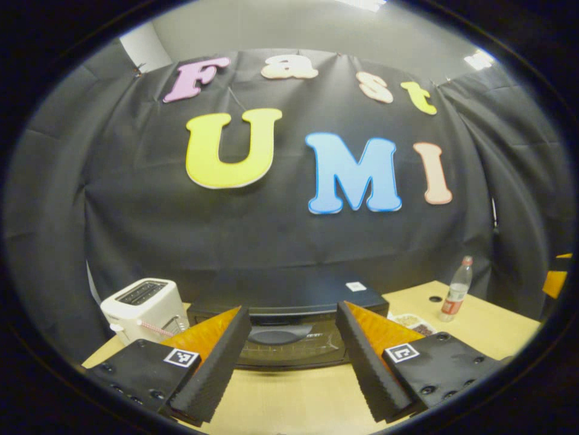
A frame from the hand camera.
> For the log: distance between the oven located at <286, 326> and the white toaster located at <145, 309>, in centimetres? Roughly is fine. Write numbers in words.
twenty-nine centimetres
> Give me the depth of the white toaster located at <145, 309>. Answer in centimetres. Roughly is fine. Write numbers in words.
twenty-six centimetres
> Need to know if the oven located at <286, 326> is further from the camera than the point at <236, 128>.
no
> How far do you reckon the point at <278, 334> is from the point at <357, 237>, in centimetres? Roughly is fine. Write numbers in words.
forty-seven centimetres
